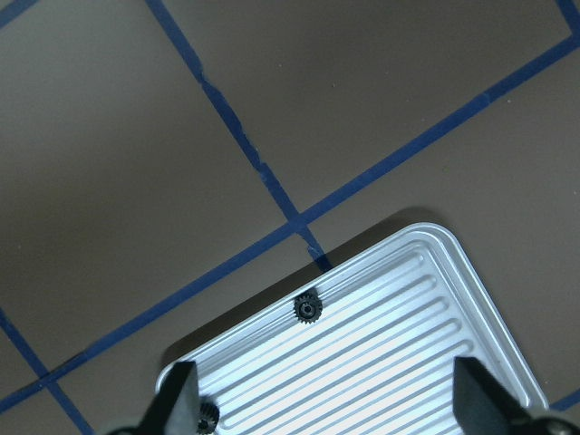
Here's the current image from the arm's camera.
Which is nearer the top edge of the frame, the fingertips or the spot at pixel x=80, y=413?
the fingertips
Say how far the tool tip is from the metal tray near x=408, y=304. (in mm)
180 mm
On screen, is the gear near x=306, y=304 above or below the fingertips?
above
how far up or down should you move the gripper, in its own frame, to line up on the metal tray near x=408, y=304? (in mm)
26 mm down
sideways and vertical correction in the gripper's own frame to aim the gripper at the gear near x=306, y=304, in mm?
1 mm to the left, 25 mm down
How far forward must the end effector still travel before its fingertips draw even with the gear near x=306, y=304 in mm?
156 mm
